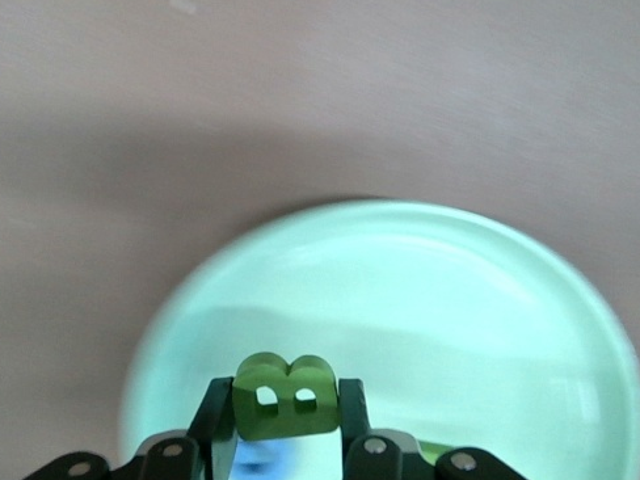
closer to camera (the spot at 222,447 vs the spot at 327,190):
spot at 222,447
line length the spot at 572,7 to the spot at 430,60 (cm):
5.7
the spot at 108,15 z-depth (cm):
19.0
the spot at 567,256 camera depth (cm):
21.0
the spot at 572,7 depth (cm):
18.8
the spot at 603,249 depth from viewpoint (cm):
20.9
the spot at 430,60 depth (cm):
19.3
point-to-point distance the spot at 327,190–the spot at 222,447 (cm):
10.5
